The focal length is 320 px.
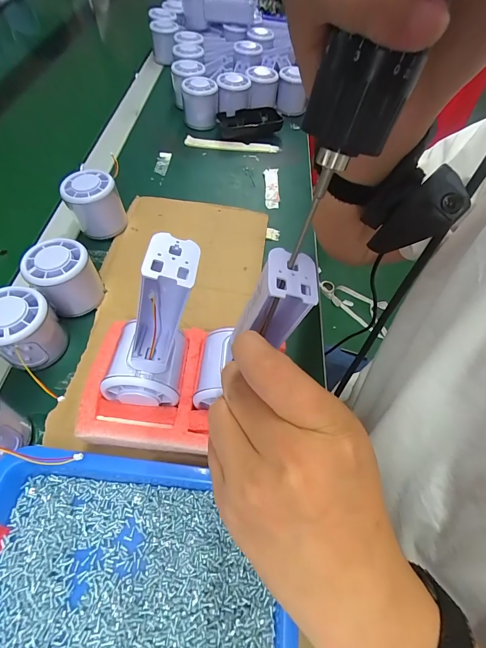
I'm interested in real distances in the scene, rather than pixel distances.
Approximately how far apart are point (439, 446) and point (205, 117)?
0.567m

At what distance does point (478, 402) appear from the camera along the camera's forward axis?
0.226 metres

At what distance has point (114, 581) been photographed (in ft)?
0.705

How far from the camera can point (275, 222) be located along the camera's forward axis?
0.435 m

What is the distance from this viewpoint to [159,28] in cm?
56.4

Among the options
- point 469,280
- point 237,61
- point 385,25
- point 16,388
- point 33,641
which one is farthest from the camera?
point 237,61

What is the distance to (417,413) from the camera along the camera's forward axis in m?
0.270

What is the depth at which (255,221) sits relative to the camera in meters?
0.414

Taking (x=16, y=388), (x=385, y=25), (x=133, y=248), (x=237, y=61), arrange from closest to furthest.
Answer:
(x=385, y=25) → (x=16, y=388) → (x=133, y=248) → (x=237, y=61)

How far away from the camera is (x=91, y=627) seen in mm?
201

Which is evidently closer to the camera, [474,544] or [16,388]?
[474,544]

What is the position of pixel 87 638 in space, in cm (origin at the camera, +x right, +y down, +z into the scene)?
(-9.6, 19.4, 19.8)

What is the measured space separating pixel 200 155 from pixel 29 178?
41.6 cm

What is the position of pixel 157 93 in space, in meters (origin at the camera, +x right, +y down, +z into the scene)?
(-0.134, -0.363, 0.504)

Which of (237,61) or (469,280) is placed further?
(237,61)

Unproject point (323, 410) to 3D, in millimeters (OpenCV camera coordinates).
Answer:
(33, 35, 130)

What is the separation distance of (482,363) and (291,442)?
0.584 feet

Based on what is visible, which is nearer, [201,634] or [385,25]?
[385,25]

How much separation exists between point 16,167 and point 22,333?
58.2cm

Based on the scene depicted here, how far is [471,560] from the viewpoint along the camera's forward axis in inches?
8.33

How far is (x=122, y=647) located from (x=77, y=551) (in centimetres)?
6.3

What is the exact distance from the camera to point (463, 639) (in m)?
0.144

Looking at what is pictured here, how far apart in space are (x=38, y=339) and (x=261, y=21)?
0.719m
